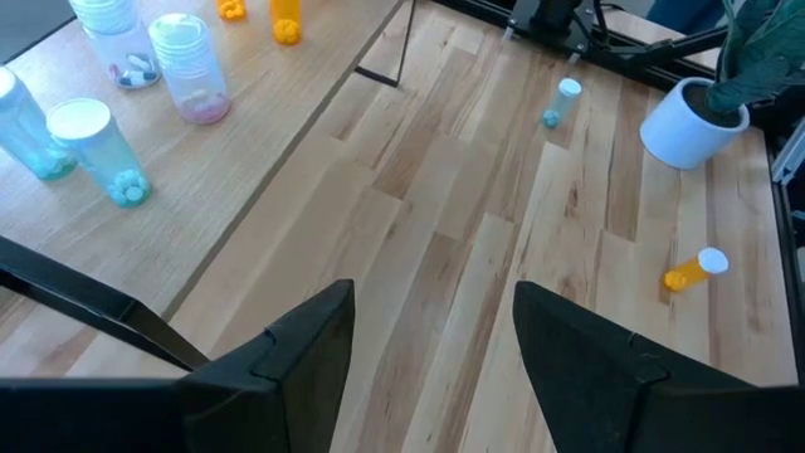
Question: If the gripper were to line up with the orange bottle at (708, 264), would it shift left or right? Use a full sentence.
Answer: For alignment with the orange bottle at (708, 264), the direction of travel is right.

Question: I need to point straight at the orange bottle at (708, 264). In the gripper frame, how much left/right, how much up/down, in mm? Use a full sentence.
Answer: The in-plane displacement from the gripper axis to the orange bottle at (708, 264) amounts to 289 millimeters to the right and 113 millimeters down.

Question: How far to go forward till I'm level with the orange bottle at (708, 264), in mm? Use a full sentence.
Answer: Projected onto the approach axis, the distance from the fingertips to the orange bottle at (708, 264) comes to 267 millimeters.

